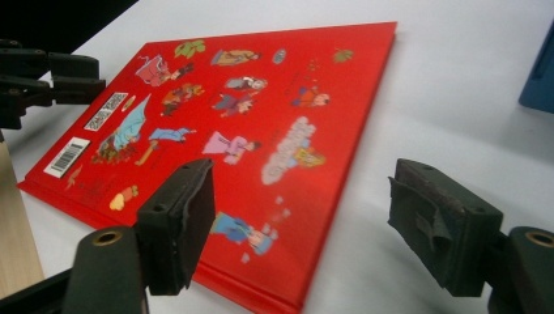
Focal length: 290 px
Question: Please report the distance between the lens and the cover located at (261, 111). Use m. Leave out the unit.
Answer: 0.174

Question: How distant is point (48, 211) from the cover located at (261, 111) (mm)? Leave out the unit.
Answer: 171

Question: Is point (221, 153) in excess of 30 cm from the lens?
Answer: No

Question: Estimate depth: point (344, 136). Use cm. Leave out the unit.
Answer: 14.4

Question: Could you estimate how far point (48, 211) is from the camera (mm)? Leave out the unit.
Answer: 203

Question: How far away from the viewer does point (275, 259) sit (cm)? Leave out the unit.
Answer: 12.2

